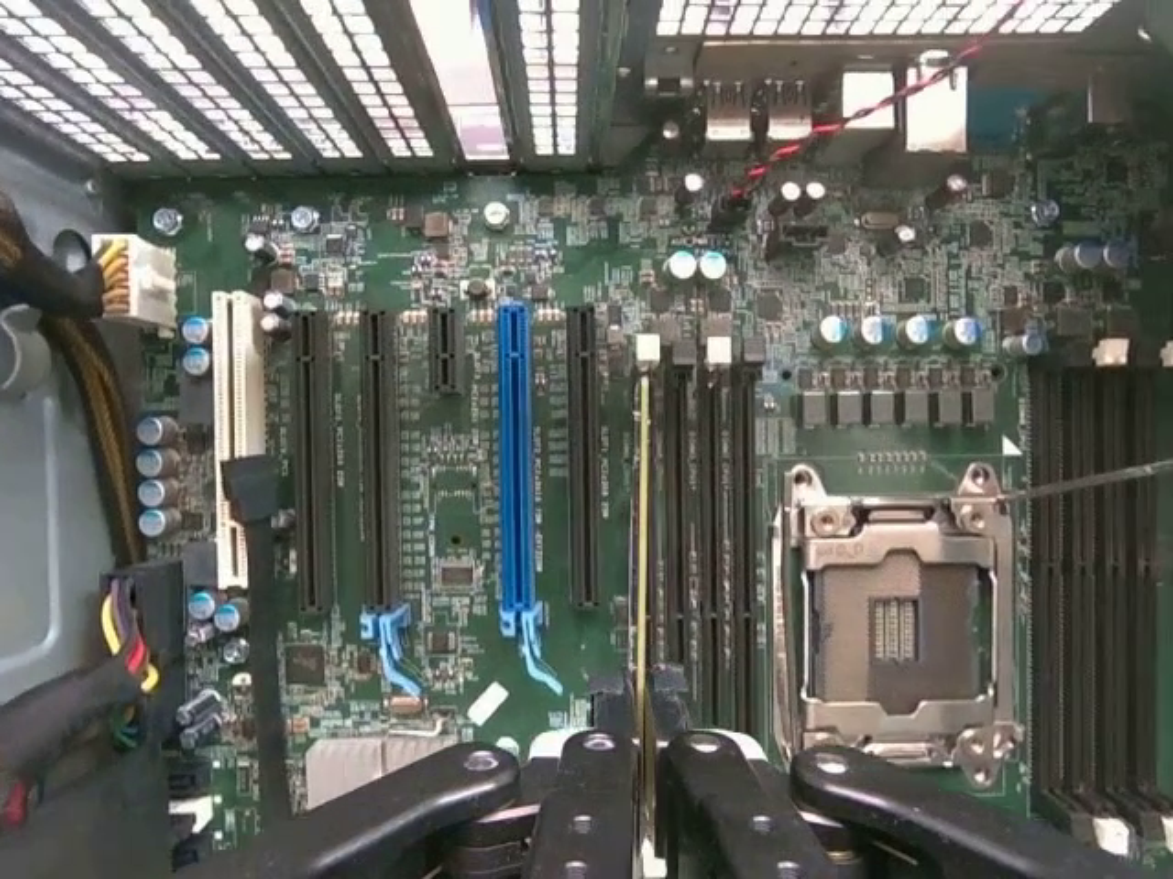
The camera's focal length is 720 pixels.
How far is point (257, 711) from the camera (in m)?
0.211
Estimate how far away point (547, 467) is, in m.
0.222
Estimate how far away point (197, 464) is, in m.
0.220
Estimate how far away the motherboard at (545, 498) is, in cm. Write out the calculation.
Physical size ≈ 27.2 cm
Endpoints: (146, 512), (1036, 483)
Size in the image = sqrt((1036 - 146)^2 + (512 - 483)^2) = 890 px
Depth = focal length * physical size / size in the image = 720 * 27.2 / 890 = 22.0 cm
